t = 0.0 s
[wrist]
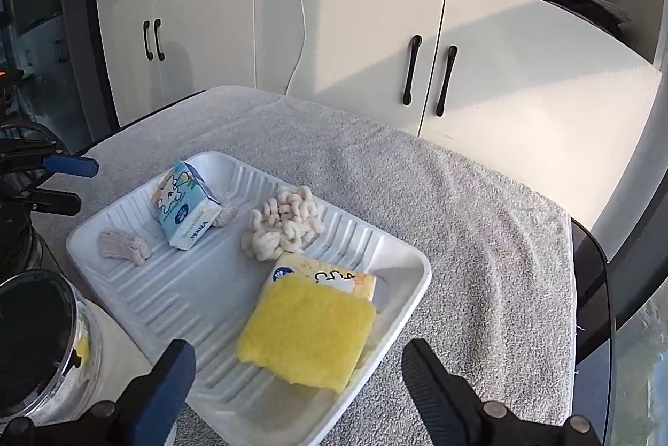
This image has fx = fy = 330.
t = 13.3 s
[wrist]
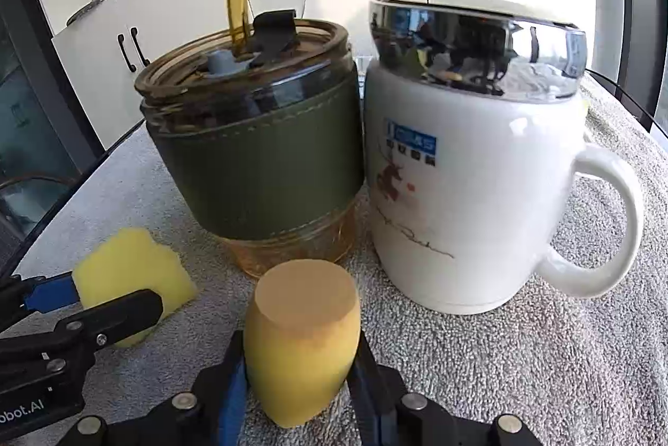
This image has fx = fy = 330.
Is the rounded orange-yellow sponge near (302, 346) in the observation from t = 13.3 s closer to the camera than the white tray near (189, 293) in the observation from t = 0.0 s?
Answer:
yes
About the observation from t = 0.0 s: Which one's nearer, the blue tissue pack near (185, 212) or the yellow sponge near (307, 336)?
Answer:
the yellow sponge
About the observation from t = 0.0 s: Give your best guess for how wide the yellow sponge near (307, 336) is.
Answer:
roughly 65 mm
